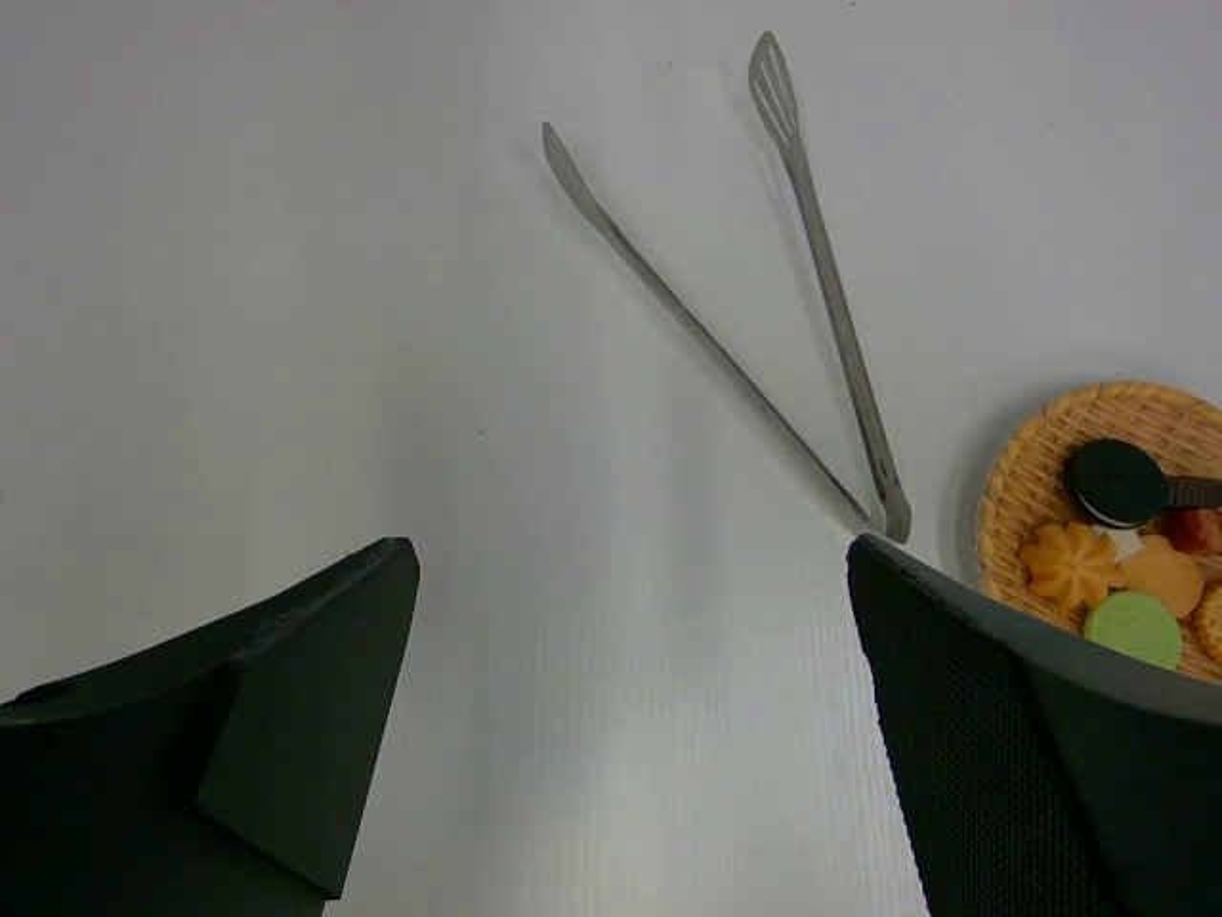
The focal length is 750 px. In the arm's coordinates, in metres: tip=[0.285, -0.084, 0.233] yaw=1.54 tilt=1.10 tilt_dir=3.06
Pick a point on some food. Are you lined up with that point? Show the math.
Food: pixel (1072, 562)
Spot straight below the gripper: (586, 601)
Error right in the picture: about 0.228 m
Error up in the picture: about 0.017 m
Picture right, in the arm's axes = (cos(yaw), sin(yaw)) = (cos(1.54), sin(1.54)) = (0.031, 1.000)
Picture up, in the arm's axes = (-sin(yaw), cos(yaw)) = (-1.000, 0.031)
Move = error right * picture right + error up * picture up = 0.228 * (0.031, 1.000) + 0.017 * (-1.000, 0.031) = (-0.010, 0.229) m
New position = tip + move = (0.285, -0.084) + (-0.010, 0.229) = (0.275, 0.145) m
Length of the move = sqrt((-0.010)^2 + 0.229^2) = 0.229 m
Lined up (within 0.02 m)? 0.229 >= 0.02, so no
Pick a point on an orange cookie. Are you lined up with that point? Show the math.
Orange cookie: pixel (1156, 572)
Spot straight below the gripper: (586, 601)
Error right in the picture: about 0.284 m
Error up in the picture: about 0.015 m
Picture right, in the arm's axes = (cos(yaw), sin(yaw)) = (cos(1.54), sin(1.54)) = (0.031, 1.000)
Picture up, in the arm's axes = (-sin(yaw), cos(yaw)) = (-1.000, 0.031)
Move = error right * picture right + error up * picture up = 0.284 * (0.031, 1.000) + 0.015 * (-1.000, 0.031) = (-0.006, 0.284) m
New position = tip + move = (0.285, -0.084) + (-0.006, 0.284) = (0.279, 0.200) m
Length of the move = sqrt((-0.006)^2 + 0.284^2) = 0.284 m
Lined up (within 0.02 m)? 0.284 >= 0.02, so no
